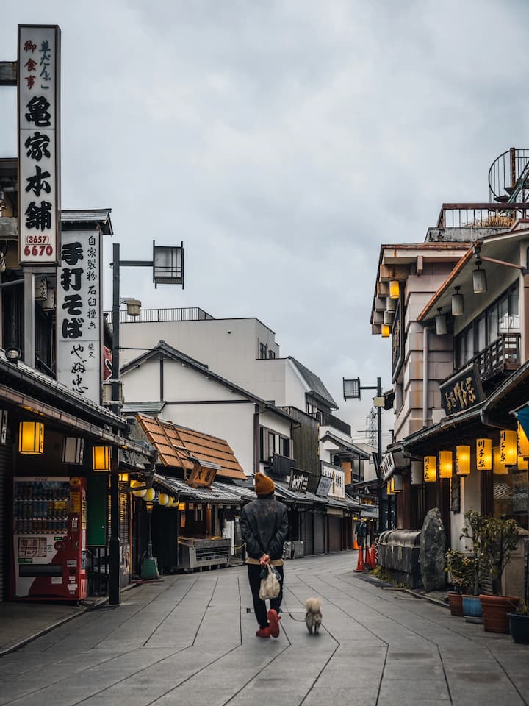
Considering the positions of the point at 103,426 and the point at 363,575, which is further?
the point at 363,575

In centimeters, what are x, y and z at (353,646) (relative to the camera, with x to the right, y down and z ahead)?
(111, 367, 1202)

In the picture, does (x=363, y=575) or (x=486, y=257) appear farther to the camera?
(x=363, y=575)

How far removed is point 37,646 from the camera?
13047 millimetres

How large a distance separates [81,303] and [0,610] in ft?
23.8

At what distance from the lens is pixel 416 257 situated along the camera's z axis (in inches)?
1188

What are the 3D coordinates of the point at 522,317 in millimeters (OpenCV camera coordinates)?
(5316, -733, 19781)

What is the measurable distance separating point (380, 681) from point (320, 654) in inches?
78.2

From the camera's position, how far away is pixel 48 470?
2044 cm

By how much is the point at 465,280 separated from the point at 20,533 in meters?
12.0

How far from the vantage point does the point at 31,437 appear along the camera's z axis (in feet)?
47.2

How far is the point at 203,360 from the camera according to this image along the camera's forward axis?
6144 centimetres

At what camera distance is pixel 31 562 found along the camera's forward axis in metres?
18.5

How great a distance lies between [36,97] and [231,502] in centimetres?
2453

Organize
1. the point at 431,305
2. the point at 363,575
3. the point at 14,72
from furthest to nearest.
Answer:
the point at 363,575 → the point at 431,305 → the point at 14,72

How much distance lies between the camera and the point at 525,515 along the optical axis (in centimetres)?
1727

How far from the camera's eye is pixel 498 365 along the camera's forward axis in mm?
20594

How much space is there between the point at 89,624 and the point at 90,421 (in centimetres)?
448

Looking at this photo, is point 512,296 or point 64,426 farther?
point 512,296

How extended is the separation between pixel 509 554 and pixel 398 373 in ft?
73.1

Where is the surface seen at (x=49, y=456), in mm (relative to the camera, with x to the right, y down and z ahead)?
(-4567, 2194, 20422)

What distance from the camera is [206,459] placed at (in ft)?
136

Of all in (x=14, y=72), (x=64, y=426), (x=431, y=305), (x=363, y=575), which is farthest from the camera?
(x=363, y=575)
